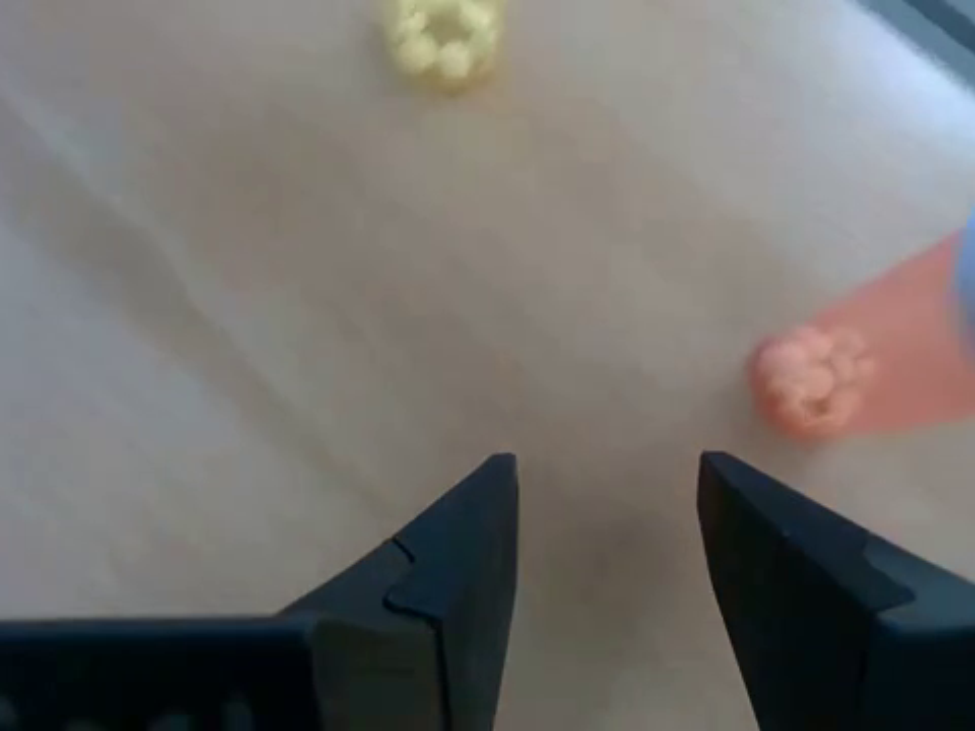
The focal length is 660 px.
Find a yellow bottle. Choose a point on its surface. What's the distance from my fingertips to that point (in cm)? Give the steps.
Where the fingertips would meet: pixel (621, 478), depth ≈ 10.9 cm
Yellow bottle: pixel (443, 31), depth ≈ 12.4 cm
Forward = object depth − fingertip depth = 12.4 − 10.9 = 1.5 cm
Right of the fingertips ≈ -3.2 cm
Down from the fingertips ≈ -8.2 cm
Total distance = √(forward² + right² + down²) = √(1.5² + (-3.2)² + (-8.2)²) = 8.9 cm
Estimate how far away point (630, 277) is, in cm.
12.4
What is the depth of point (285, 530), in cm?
10.7
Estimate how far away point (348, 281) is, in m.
0.116
